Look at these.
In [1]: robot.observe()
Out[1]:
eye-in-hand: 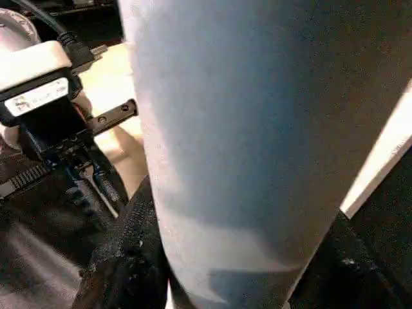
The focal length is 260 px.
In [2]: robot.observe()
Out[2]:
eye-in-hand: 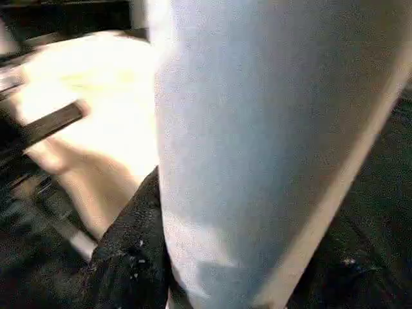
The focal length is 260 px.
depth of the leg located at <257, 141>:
4 cm
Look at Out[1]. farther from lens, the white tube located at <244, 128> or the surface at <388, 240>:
the surface at <388, 240>
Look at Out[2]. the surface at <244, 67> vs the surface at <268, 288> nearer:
the surface at <244, 67>
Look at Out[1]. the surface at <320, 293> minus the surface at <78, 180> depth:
-11 cm
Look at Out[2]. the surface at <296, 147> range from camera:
4 cm
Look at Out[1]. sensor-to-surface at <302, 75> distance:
4 cm
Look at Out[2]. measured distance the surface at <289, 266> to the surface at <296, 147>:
4 cm
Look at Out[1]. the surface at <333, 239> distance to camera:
7 cm
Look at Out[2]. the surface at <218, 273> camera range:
7 cm
